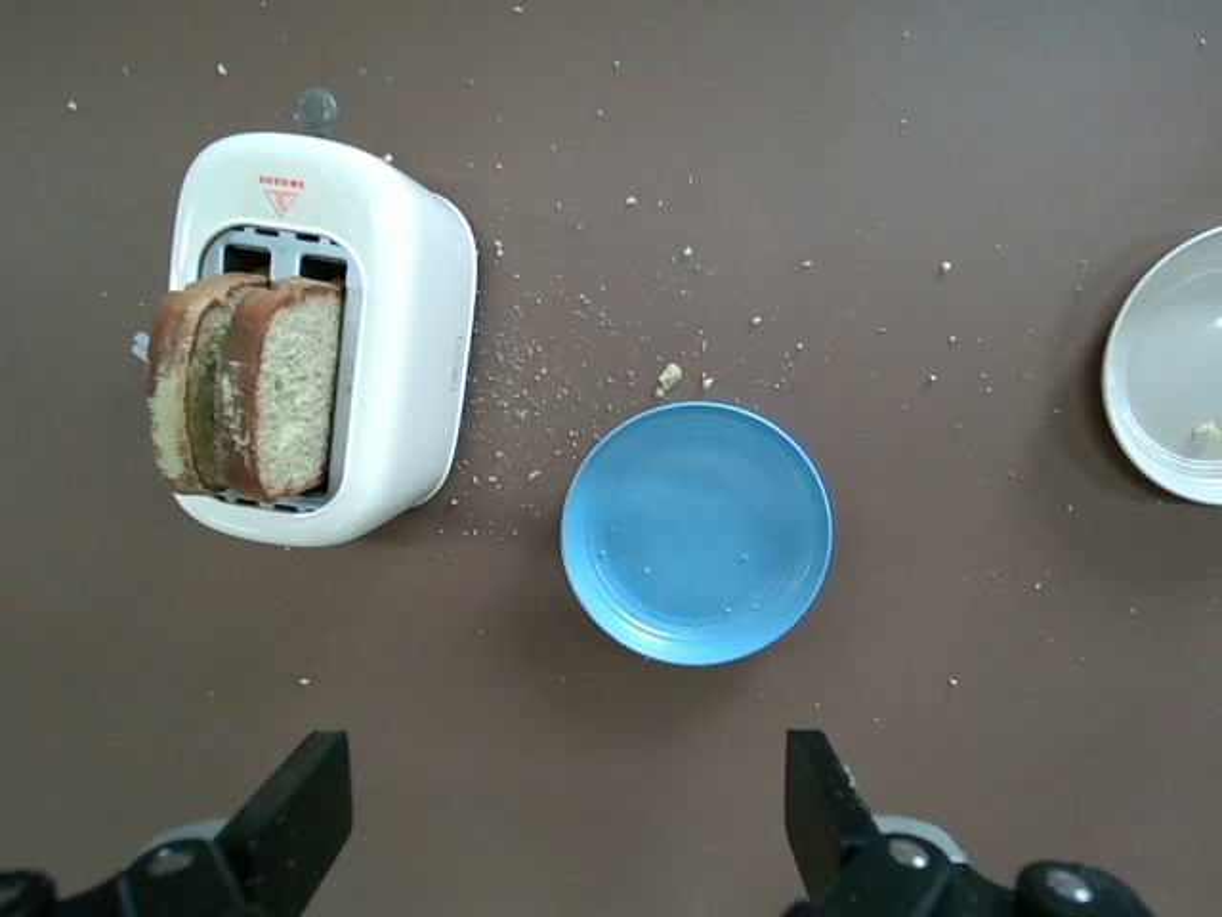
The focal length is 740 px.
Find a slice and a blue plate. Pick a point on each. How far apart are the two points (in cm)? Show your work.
Slice: pixel (281, 342), depth ≈ 34.2 cm
Blue plate: pixel (697, 511), depth ≈ 55.6 cm
Difference in the image plane ≈ 23.4 cm
Depth difference = 55.6 - 34.2 = 21.4 cm
Distance = sqrt(difference in the image plane^2 + depth difference^2) = sqrt(23.4^2 + 21.4^2) = 31.7 cm
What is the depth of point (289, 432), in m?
0.363
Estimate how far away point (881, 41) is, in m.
0.507
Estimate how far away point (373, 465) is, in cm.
40.5
